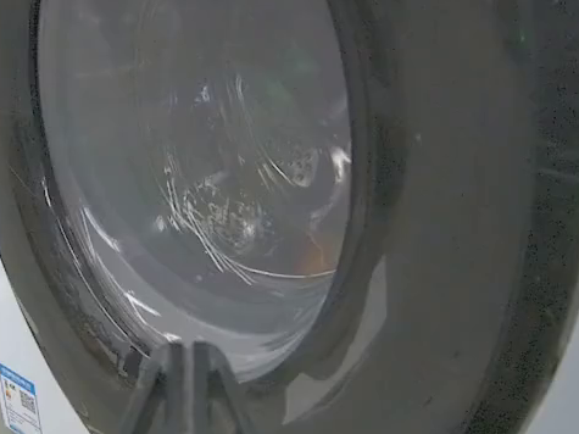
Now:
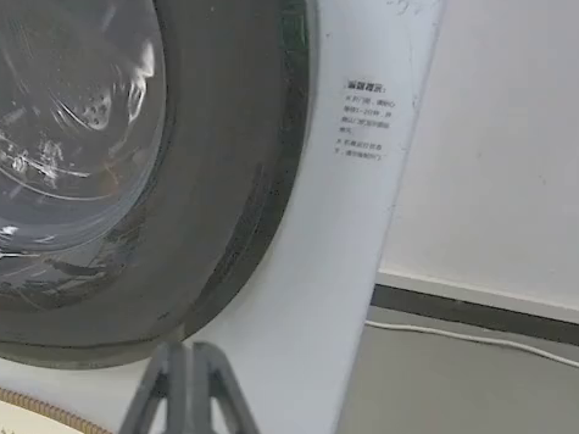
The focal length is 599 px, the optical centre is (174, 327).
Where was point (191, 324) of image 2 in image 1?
out of view
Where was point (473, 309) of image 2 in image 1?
out of view
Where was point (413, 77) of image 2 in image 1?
out of view
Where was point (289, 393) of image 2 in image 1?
out of view
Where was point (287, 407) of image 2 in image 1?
out of view
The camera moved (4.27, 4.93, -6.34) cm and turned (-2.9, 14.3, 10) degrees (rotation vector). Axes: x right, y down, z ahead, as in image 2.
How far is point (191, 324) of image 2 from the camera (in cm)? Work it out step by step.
In image 1: out of view, so can't triangulate
Depth by eye ≈ 45.0 cm
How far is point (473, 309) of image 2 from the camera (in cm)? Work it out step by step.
In image 1: out of view, so can't triangulate
Depth by eye ≈ 97.8 cm
